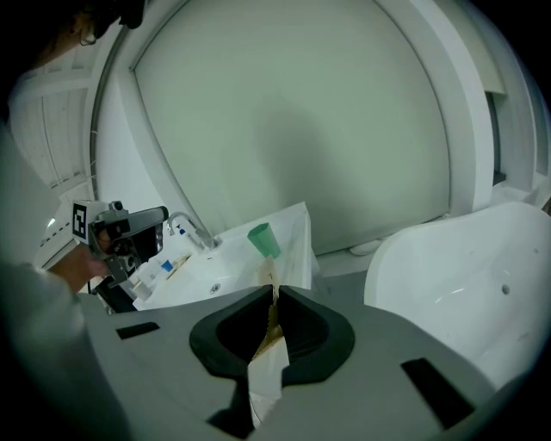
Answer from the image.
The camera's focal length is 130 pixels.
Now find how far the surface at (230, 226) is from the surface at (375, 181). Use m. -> About 0.811 m, straight-line.
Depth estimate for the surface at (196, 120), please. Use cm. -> 50.6 cm.
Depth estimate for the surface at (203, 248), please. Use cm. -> Estimated at 64.8 cm.
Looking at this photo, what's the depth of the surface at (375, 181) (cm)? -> 47.2 cm, roughly.
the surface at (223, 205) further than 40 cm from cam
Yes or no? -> yes
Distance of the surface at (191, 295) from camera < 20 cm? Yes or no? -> no
